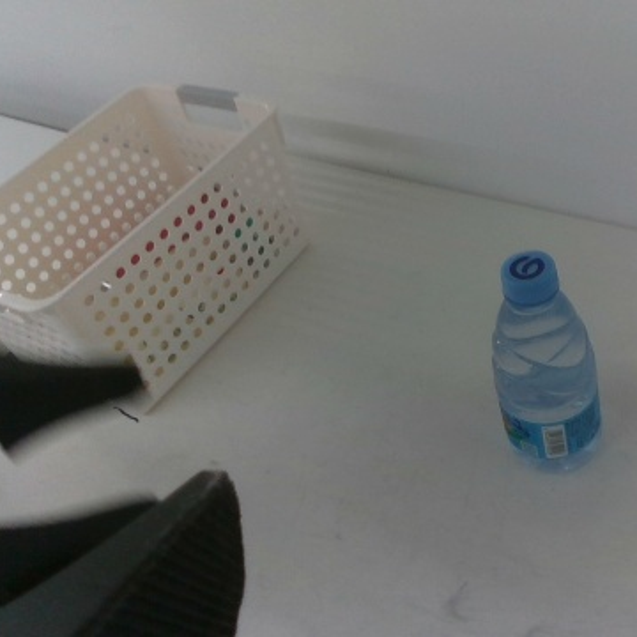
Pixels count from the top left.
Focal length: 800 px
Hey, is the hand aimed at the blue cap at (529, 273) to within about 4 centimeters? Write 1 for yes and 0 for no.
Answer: 0
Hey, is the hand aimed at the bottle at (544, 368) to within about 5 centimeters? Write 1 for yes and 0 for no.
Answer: 0
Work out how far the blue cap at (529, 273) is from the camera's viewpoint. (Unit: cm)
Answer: 44.7 centimeters
